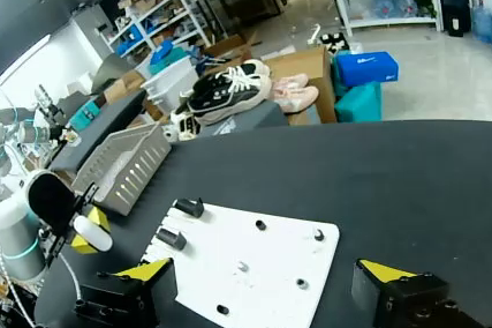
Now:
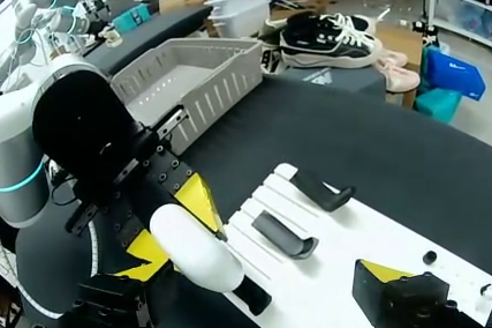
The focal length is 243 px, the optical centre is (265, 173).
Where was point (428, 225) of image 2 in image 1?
[266, 205]
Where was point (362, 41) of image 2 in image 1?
[250, 83]
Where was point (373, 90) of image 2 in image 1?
[270, 119]
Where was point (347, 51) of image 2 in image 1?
[240, 97]
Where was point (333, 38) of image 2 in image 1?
[226, 91]
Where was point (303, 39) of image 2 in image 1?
[207, 101]
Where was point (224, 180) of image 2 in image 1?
[147, 221]
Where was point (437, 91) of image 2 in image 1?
[353, 90]
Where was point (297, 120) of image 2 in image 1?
[189, 168]
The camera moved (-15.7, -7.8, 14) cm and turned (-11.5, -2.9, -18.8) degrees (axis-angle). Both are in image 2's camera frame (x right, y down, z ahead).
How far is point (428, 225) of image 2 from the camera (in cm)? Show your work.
In image 1: (266, 205)
Lens distortion: too large to triangulate
Estimated depth ≈ 21.3 cm
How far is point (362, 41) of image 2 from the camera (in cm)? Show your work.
In image 1: (250, 83)
Lens distortion: too large to triangulate
Estimated depth ≈ 56.2 cm
